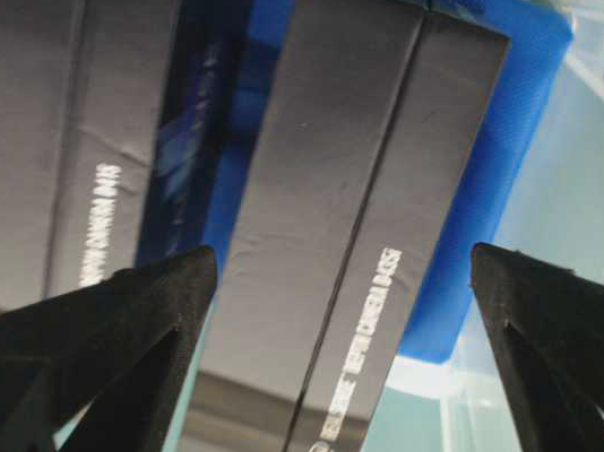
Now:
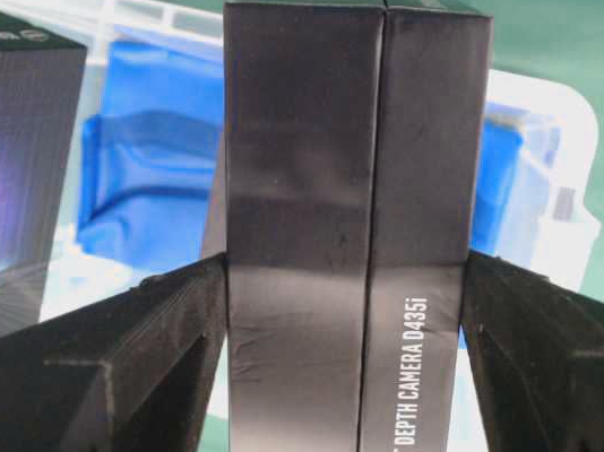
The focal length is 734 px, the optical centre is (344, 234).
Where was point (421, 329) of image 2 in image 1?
moved
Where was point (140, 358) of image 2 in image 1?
on the gripper
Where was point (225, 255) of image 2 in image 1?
on the gripper
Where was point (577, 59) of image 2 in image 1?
out of view
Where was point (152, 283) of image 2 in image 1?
on the gripper
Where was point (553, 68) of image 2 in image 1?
out of view
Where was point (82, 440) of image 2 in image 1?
on the gripper
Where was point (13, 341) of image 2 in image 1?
on the gripper
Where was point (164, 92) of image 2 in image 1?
out of view
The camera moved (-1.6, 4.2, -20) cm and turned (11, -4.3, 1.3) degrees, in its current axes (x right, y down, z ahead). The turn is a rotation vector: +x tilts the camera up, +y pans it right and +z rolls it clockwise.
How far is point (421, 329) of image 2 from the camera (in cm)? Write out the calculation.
Match in image 1: it moved, so can't triangulate
Depth by eye: about 15.4 cm
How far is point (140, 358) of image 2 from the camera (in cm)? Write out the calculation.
Match in image 1: it moves with the camera, so can't triangulate
Depth by eye: about 10.3 cm
